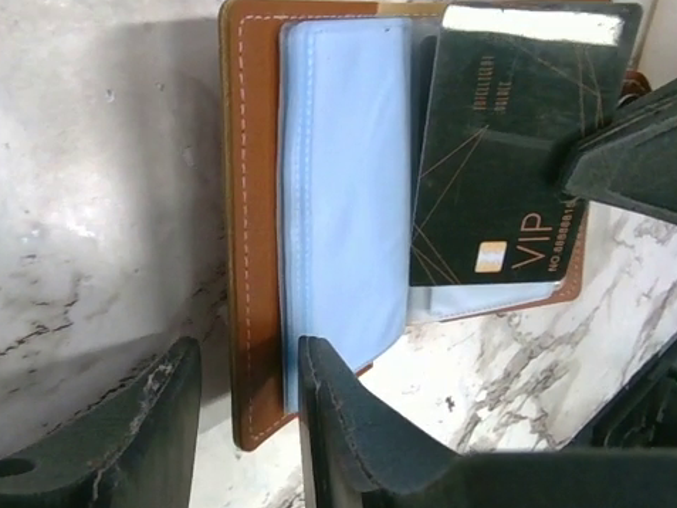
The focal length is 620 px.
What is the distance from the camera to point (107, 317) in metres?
0.135

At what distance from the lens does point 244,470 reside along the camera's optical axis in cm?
18.0

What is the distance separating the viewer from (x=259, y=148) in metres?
0.130

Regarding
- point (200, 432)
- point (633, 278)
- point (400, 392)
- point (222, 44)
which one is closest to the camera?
point (222, 44)

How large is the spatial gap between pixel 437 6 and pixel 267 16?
2.70 inches

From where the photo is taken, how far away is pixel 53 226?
0.122 meters

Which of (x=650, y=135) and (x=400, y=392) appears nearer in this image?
(x=650, y=135)

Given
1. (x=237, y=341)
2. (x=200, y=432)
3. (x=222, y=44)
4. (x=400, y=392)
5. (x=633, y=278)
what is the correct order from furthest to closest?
(x=633, y=278), (x=400, y=392), (x=200, y=432), (x=237, y=341), (x=222, y=44)

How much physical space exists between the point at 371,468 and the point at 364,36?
102 millimetres

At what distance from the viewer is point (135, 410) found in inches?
3.65

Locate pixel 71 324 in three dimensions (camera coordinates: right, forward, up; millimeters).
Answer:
(-59, 129, -15)

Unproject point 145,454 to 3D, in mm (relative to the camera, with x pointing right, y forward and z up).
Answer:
(-25, 77, -26)

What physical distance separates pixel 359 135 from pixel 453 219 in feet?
0.162

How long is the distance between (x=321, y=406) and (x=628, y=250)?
324mm

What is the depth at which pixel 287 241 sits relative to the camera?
0.141m

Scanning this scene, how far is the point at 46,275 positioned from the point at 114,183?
0.024 m

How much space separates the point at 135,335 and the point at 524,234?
0.120 meters

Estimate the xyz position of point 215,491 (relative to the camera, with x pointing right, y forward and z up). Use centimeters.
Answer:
(-3.6, 17.2, -6.8)

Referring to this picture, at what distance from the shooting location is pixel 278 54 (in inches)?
5.02

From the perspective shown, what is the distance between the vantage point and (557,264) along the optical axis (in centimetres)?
20.3

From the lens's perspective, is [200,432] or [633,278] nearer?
[200,432]

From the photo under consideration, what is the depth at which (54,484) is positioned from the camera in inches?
2.37

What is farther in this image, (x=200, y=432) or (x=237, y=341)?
(x=200, y=432)
